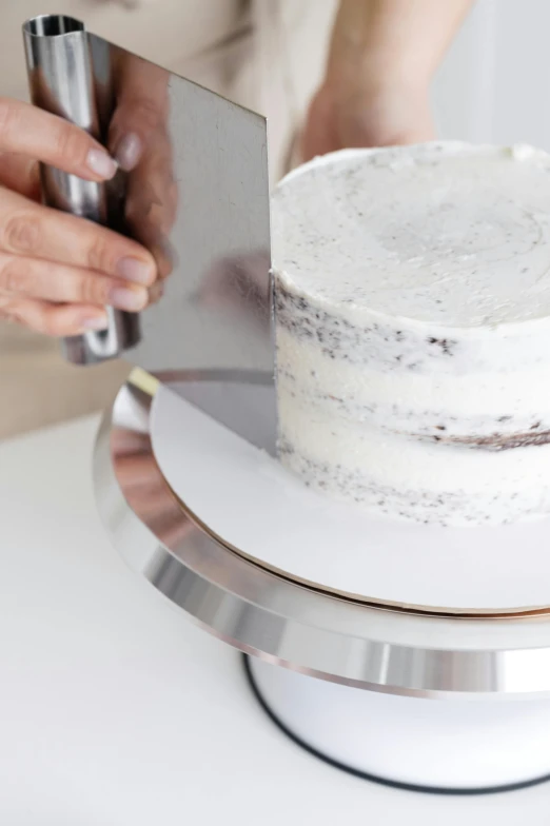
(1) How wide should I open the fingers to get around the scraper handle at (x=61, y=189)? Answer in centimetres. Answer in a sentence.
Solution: The scraper handle at (x=61, y=189) is approximately 2 centimetres in width.
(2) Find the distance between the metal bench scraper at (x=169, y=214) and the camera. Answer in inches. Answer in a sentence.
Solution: The depth of the metal bench scraper at (x=169, y=214) is 21 inches.
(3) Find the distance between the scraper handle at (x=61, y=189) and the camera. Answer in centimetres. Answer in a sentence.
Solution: The camera is separated from the scraper handle at (x=61, y=189) by 55 centimetres.
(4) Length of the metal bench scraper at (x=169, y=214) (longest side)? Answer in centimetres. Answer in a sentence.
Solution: The overall length of the metal bench scraper at (x=169, y=214) works out to 17 centimetres.
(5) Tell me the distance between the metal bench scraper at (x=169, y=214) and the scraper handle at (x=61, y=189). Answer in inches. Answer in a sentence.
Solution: The scraper handle at (x=61, y=189) lies at a distance from the metal bench scraper at (x=169, y=214) of about 2 inches.
